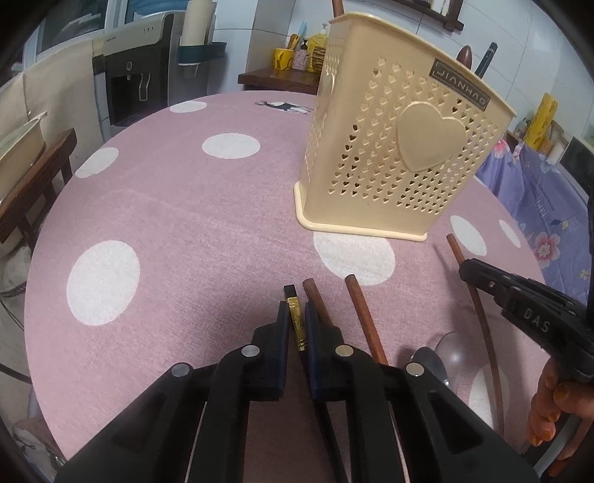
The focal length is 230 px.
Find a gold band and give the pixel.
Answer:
(297, 322)

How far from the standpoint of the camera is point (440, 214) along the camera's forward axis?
17.6 cm

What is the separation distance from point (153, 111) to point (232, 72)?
1.069 feet

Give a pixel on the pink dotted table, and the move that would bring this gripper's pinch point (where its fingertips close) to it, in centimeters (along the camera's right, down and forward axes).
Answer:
[167,223], offset (-10.1, -5.5, 2.6)

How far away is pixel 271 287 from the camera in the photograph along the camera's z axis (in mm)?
142

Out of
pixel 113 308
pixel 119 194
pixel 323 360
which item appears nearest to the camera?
pixel 323 360

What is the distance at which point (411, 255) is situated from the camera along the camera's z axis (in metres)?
0.187

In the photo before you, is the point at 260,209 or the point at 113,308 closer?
the point at 113,308

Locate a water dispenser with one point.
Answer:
(137,63)

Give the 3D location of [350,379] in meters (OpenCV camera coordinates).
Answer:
(0.017, 0.042, 0.064)

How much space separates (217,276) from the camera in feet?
0.455

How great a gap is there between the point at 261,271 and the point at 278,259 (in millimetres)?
16

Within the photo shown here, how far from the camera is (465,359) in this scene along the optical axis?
0.129 meters

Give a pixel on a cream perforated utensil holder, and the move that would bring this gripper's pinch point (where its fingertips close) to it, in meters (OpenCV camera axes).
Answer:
(401, 141), offset (0.064, -0.101, -0.012)

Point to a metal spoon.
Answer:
(427, 357)

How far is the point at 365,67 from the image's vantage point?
0.272 feet

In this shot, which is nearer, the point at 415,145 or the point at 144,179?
the point at 415,145

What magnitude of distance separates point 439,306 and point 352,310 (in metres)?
0.082

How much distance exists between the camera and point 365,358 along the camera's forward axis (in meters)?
0.072

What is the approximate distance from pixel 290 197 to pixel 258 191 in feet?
0.097

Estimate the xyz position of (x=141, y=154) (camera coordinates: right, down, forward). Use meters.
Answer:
(-0.186, -0.113, 0.207)

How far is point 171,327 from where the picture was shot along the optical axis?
0.111 meters
